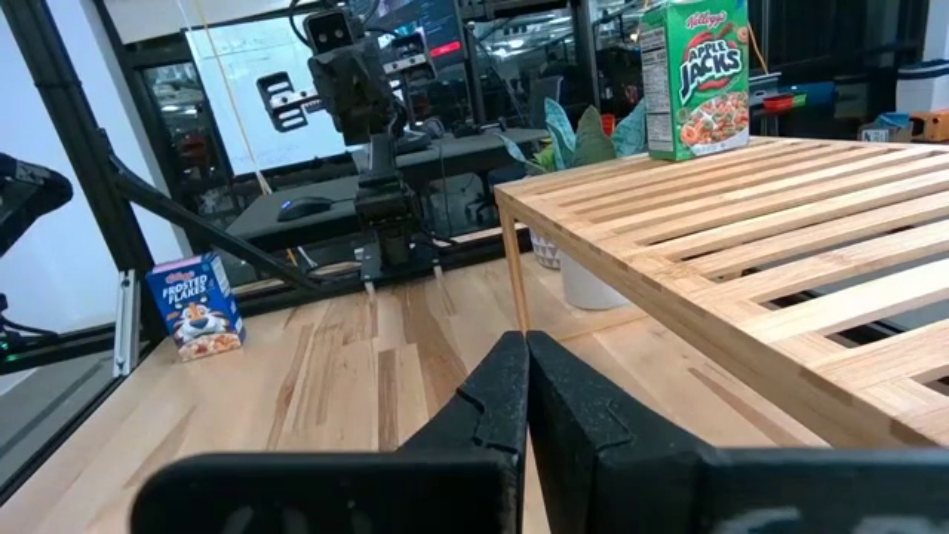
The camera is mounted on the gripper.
Is the strip of image to the left of the blue cereal box @ <189, 284> narrower than the strip to its right? yes
If you covered the right half of this photo with your hand, would most of the blue cereal box @ <189, 284> still be visible? yes
For a person standing where the camera is and facing the same way, which hand, left or right, is farther from the green cereal box @ <693, 34>? left
